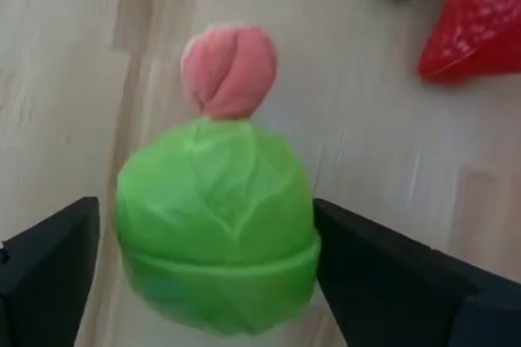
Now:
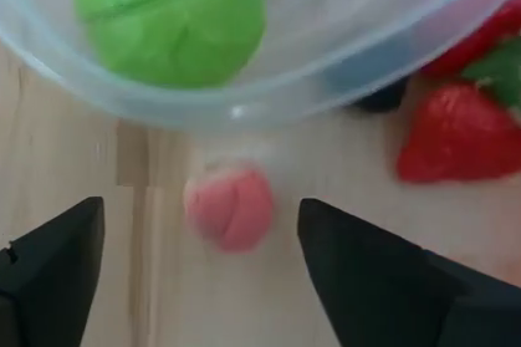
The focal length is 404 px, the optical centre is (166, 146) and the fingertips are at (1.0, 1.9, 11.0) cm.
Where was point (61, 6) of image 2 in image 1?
out of view
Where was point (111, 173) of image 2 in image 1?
[108, 37]
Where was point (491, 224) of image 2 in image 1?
out of view
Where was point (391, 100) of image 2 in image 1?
out of view
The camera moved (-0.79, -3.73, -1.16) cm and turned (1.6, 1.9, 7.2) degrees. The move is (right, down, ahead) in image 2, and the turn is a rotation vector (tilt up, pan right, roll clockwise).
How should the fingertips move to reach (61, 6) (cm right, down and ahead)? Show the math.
Same point in image 1: out of view, so can't triangulate
Depth ≈ 12.9 cm
Right of the camera = (x − centre x) × depth ÷ focal length = (61 − 166) × 12.9 ÷ 404 = -3.4 cm
Down from the camera = (y − centre y) × depth ÷ focal length = (6 − 146) × 12.9 ÷ 404 = -4.5 cm
From the fingertips = (right, down, depth) − fingertips = (-3.4, -4.5, 12.9) − (1.0, 1.9, 11.0) = (-4.4, -6.4, 1.9) cm
Between the fingers? no
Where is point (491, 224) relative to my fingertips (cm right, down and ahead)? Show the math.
Same point in image 1: out of view, so can't triangulate
Depth ≈ 12.7 cm
Right of the camera ≈ 10.4 cm
Down from the camera ≈ 2.5 cm
From the fingertips = (right, down, depth) − fingertips = (10.4, 2.5, 12.7) − (1.0, 1.9, 11.0) = (9.4, 0.6, 1.7) cm
Between the fingers? no
